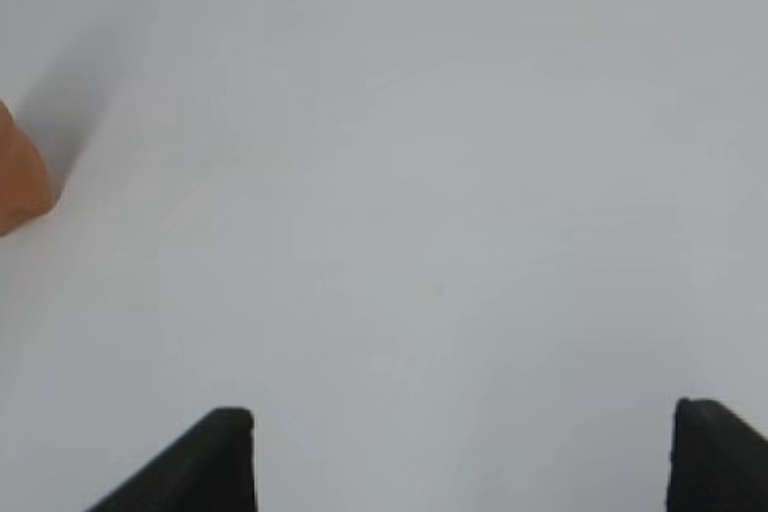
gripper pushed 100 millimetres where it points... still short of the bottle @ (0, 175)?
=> yes
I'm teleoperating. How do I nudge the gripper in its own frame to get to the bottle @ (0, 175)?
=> Move 8.8 inches to the left, 1.4 inches down and 11.5 inches forward.
